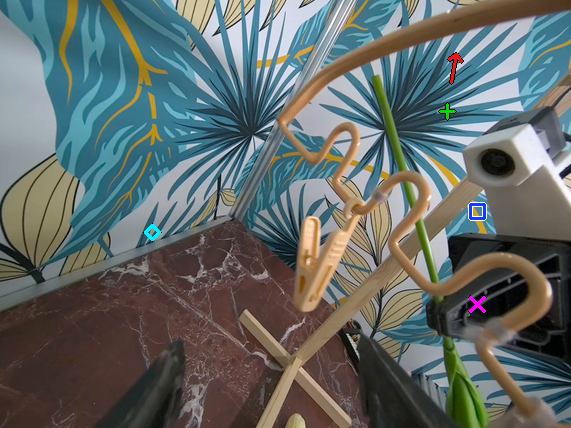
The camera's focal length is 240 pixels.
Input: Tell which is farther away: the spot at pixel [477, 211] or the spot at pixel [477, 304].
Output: The spot at pixel [477, 211] is the more distant one.
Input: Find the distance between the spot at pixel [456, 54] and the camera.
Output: The depth is 0.552 m.
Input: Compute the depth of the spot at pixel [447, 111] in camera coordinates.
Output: I'd say 0.577 m.
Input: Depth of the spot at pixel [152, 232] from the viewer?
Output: Roughly 0.534 m.
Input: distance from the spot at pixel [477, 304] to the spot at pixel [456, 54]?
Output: That's roughly 0.612 m.
